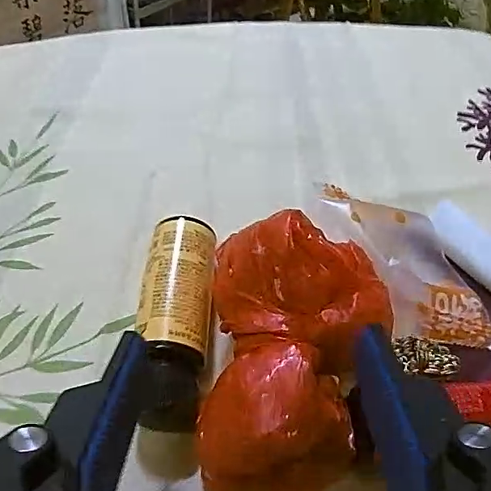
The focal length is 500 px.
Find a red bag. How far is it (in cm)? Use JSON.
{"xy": [282, 283], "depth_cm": 13.2}
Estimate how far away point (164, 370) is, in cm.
13.5
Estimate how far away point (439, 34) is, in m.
0.34
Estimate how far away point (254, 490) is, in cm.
11.7
